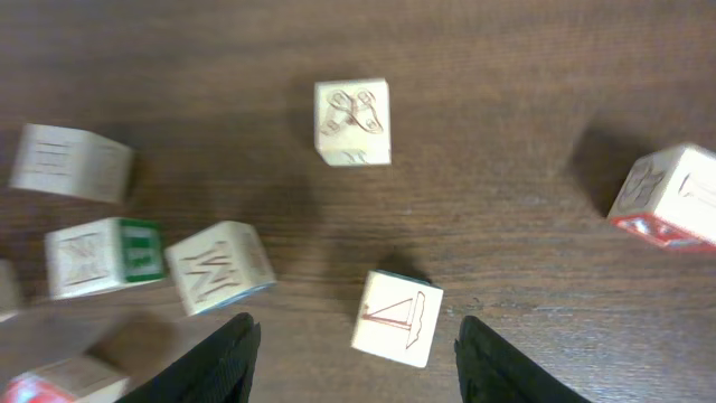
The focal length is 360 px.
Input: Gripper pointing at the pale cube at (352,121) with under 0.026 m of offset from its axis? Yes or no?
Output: no
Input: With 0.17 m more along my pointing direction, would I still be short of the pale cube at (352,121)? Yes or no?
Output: no
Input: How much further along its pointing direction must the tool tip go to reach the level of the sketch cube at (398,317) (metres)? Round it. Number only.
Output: 0.04
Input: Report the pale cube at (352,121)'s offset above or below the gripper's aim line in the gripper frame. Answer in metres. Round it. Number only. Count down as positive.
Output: -0.04
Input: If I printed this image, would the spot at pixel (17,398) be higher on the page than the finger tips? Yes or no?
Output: no
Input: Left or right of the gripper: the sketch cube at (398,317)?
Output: right
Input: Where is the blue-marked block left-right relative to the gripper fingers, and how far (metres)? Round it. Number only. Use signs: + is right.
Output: -0.06
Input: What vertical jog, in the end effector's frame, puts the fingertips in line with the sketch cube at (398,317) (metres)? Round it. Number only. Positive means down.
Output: 0.03
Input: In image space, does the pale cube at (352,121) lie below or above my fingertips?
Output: above
